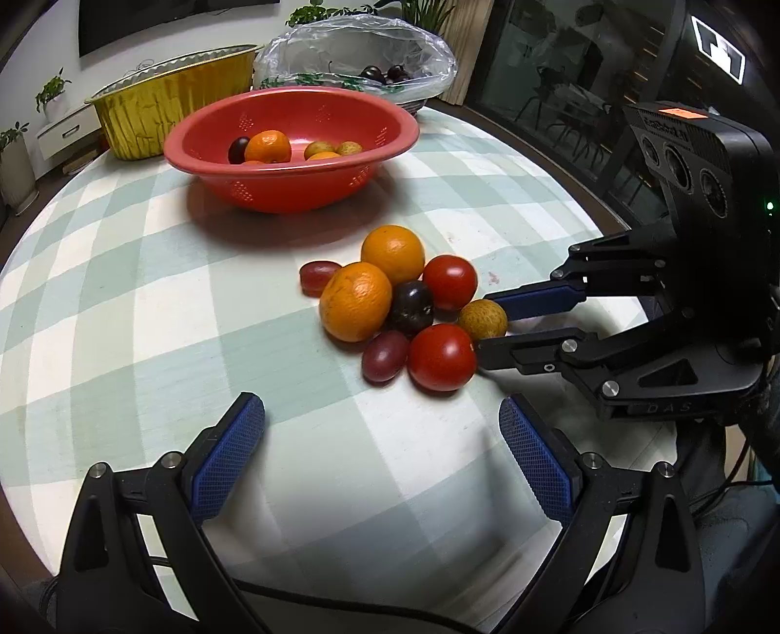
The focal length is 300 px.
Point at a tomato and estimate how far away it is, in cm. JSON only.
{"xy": [442, 360], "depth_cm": 12.7}
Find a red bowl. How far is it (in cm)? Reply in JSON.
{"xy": [310, 113], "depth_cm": 25.2}
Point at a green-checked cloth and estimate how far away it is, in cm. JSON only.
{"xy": [150, 300], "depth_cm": 14.2}
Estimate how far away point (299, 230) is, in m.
0.19
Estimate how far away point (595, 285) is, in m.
0.14
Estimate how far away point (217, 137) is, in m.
0.21
